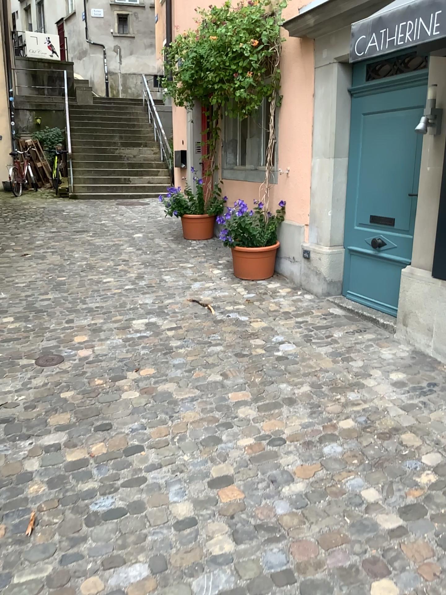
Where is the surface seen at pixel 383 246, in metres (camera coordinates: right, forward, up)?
(1.33, 4.08, 0.37)

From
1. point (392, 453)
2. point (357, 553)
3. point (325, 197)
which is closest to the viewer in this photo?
point (357, 553)

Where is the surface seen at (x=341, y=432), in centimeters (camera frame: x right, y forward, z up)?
(63, 262, -75)

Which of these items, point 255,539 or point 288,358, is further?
point 288,358

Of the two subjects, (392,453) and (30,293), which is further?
(30,293)

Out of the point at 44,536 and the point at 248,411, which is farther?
the point at 248,411

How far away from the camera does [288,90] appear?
4930 mm

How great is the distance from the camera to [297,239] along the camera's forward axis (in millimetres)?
4938

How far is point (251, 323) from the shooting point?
13.3 ft

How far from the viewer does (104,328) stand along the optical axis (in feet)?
13.0

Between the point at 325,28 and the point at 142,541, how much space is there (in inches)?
161

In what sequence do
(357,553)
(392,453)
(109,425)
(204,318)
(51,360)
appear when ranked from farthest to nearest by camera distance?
(204,318) > (51,360) > (109,425) > (392,453) > (357,553)

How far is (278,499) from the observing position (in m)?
2.15

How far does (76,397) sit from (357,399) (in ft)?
5.48

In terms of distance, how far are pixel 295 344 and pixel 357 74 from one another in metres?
2.31

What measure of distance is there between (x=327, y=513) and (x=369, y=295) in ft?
8.23

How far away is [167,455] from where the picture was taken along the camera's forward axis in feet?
8.07

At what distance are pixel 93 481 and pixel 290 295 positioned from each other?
9.37ft

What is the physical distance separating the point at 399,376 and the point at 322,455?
1.01m

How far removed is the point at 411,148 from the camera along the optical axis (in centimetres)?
370

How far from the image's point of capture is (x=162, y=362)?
3.40 meters

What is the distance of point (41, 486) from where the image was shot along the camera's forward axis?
2256 mm

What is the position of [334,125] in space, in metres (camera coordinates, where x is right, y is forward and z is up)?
(0.99, 4.36, 1.46)
